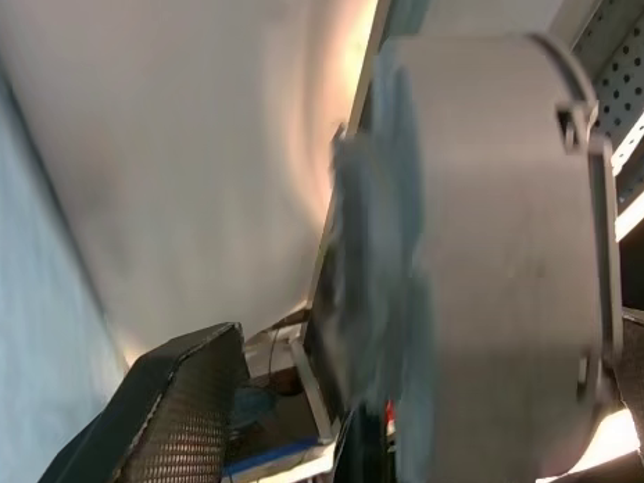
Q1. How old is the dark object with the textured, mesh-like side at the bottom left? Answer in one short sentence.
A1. The photo doesn't show how old it is, so I can't tell.

Q2. In this picture, how far from the camera is the spot @ (507, 256), in inches? Number only.
A2. 3.1

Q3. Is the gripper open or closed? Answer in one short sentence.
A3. I can't tell for sure, because the gripper's jaws aren't clearly visible.

Q4. Distance between the spot @ (507, 256) and the point at (90, 439) please
(in inches) Number only.
A4. 2.4

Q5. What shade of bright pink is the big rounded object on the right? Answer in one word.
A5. Grey

